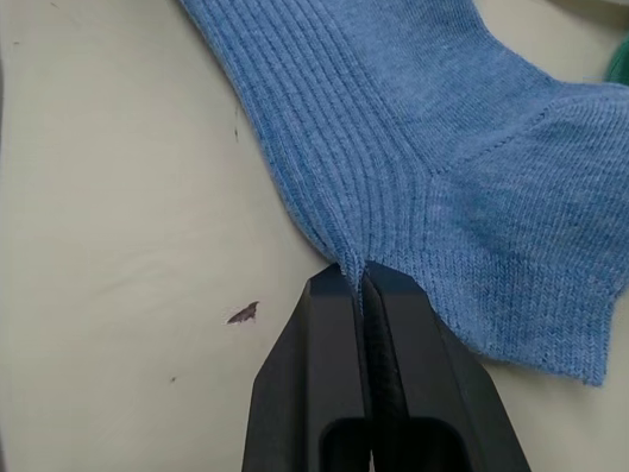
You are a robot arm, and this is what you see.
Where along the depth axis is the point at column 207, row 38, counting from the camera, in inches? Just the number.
5

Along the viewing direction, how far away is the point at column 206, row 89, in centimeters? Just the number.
11

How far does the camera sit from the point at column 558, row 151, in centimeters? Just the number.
10

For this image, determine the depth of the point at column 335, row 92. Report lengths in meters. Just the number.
0.11

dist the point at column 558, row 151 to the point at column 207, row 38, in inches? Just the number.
3

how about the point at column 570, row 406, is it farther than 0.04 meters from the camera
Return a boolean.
true

